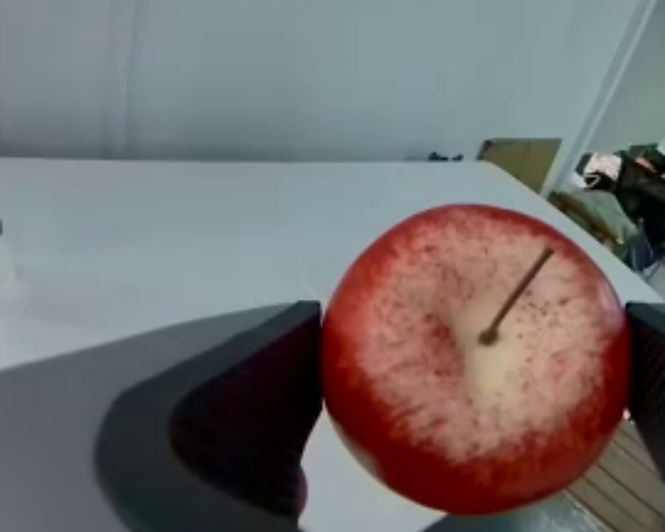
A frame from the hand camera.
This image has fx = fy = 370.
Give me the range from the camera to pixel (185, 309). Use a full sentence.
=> From where the picture was taken, pixel (185, 309) is about 17.9 inches away.
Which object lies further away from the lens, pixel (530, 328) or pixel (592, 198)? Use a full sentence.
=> Of pixel (530, 328) and pixel (592, 198), the more remote from the camera is pixel (592, 198).
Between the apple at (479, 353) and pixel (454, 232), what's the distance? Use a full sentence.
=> As the crow flies, the apple at (479, 353) to pixel (454, 232) is 1.2 inches.
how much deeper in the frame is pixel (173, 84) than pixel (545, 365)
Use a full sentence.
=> In this image, pixel (173, 84) is behind pixel (545, 365) by roughly 21.2 inches.
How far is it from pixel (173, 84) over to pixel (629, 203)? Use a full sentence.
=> Between pixel (173, 84) and pixel (629, 203), the distance is 89.4 inches.
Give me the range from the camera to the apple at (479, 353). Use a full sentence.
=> The distance between the lens and the apple at (479, 353) is 3.2 inches.
